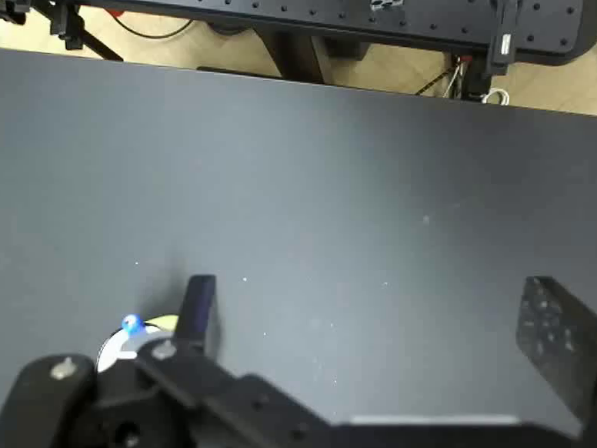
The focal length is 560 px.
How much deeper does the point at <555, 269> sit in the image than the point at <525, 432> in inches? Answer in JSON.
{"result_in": 18.0}
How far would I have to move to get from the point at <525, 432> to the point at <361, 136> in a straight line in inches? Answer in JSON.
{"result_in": 19.6}
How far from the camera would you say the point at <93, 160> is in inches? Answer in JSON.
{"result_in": 24.1}
